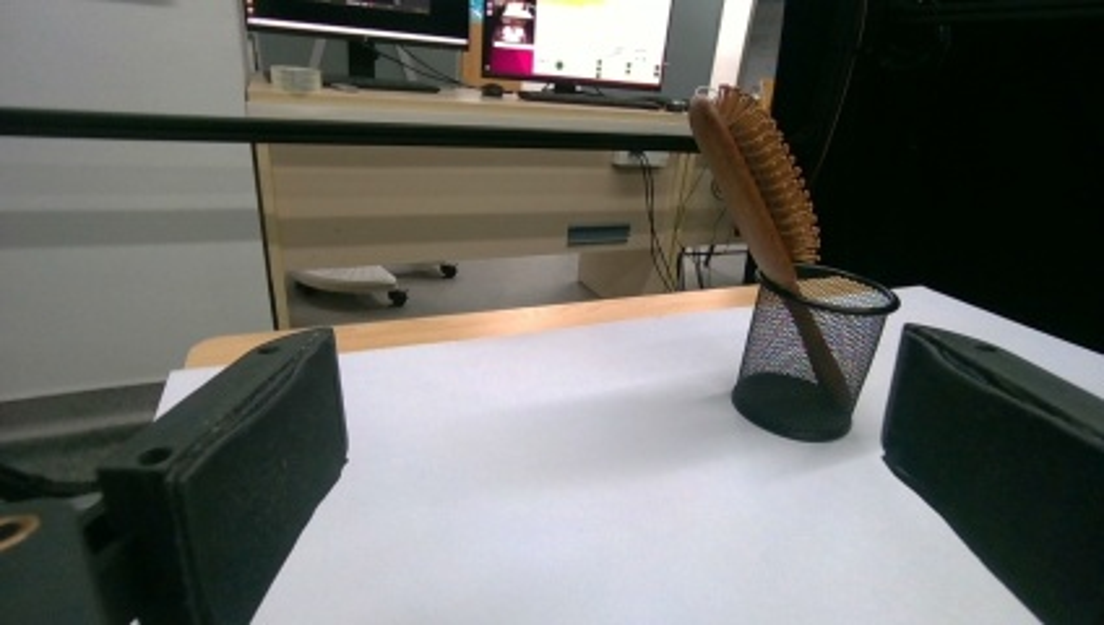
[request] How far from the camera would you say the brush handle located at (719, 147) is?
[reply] around 31.5 cm
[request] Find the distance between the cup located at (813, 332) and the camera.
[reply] around 34.9 cm
